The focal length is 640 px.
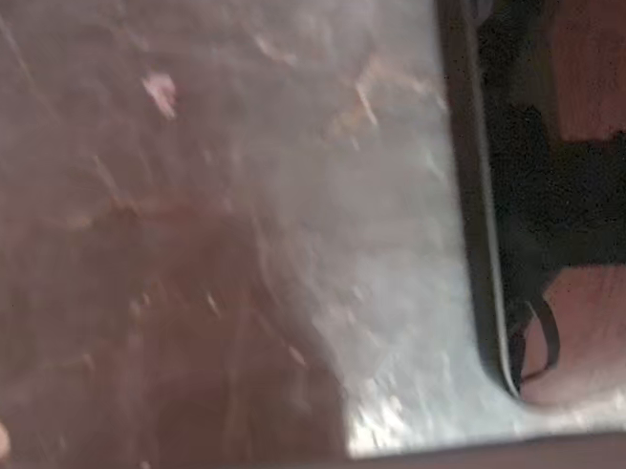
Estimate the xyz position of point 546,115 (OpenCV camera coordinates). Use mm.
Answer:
(37, -18, 113)

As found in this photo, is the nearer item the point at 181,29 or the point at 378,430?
the point at 181,29

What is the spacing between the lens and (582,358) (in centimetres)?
12.6

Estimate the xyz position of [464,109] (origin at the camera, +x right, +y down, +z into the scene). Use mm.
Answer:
(24, -19, 112)

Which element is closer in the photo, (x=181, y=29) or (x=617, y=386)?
(x=181, y=29)

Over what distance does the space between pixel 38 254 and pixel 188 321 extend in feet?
0.085

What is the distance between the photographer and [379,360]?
118 mm

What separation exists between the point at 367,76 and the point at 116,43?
40 mm

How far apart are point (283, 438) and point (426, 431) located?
2.8 centimetres

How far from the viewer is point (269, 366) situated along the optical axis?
111 millimetres

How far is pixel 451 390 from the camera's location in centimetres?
12.4

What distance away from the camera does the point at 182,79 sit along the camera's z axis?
100 mm

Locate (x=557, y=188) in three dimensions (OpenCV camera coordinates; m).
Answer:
(0.041, -0.007, 0.116)

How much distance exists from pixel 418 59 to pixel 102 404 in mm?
74

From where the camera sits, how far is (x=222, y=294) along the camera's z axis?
0.107 m

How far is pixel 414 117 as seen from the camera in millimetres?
112

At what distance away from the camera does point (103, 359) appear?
4.01 inches

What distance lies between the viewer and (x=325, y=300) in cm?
11.3

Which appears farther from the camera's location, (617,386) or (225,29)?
(617,386)

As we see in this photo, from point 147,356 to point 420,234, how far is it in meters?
0.051

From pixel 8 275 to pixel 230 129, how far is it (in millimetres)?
41
